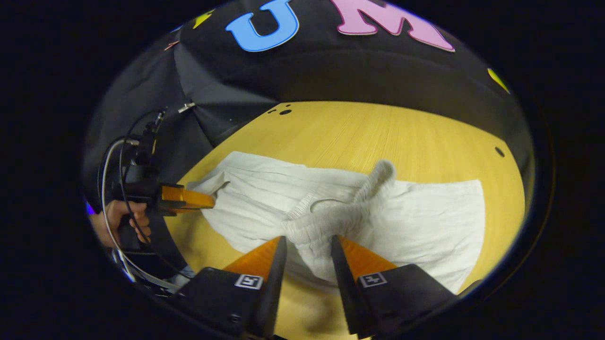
Measured from the camera, point (402, 75) is 31.0 cm away.
Ranking point (331, 79) and point (272, 90) by depth, the farther comes out as point (272, 90).
The vector from point (212, 251) to point (272, 90) has a length of 73.6 cm.
The depth of point (393, 89) exceeds that of point (212, 251) by 17.5 cm.
